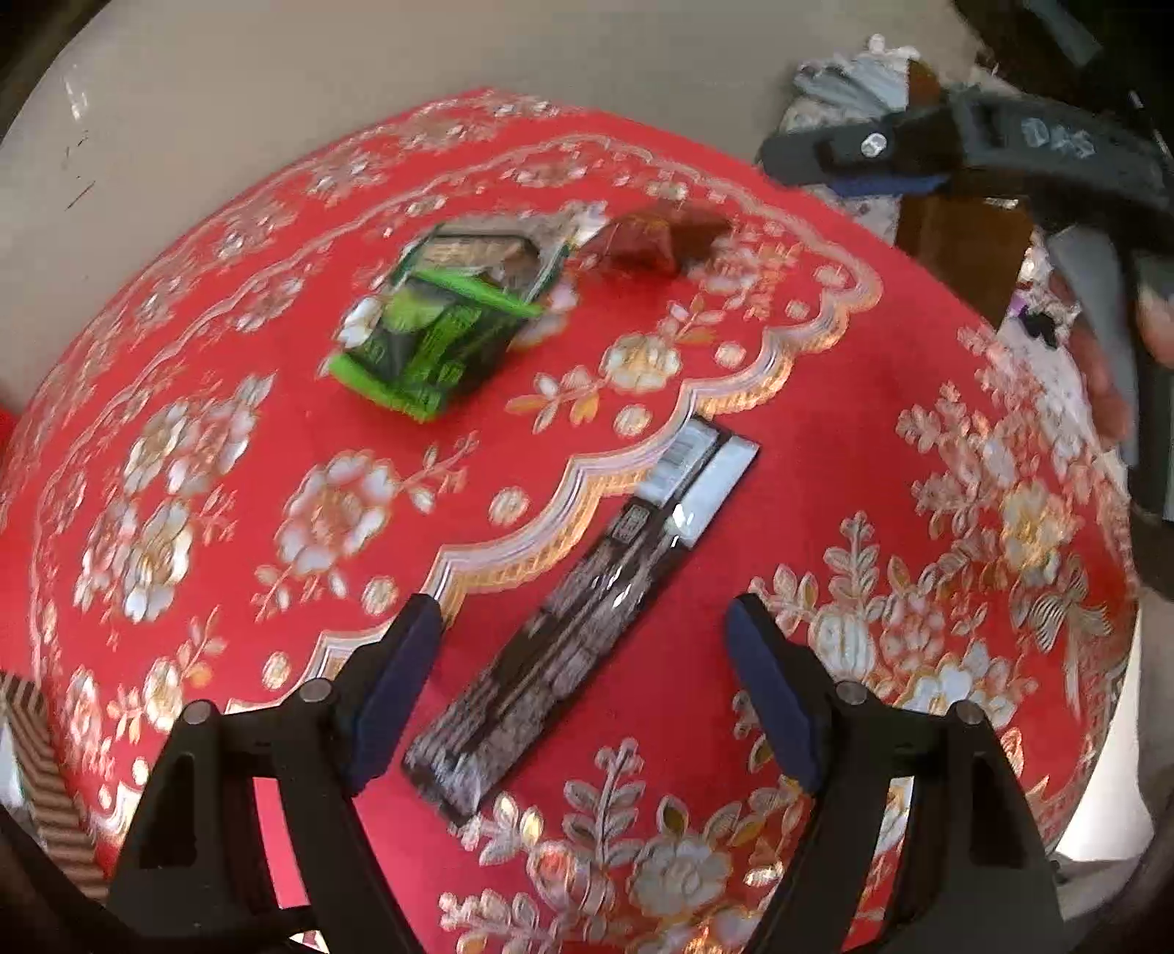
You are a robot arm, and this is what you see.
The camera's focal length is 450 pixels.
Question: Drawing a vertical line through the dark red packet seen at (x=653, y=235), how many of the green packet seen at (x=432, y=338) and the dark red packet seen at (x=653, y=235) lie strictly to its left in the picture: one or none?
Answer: One

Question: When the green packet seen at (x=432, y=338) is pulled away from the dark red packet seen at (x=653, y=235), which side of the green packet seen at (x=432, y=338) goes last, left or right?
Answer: Right

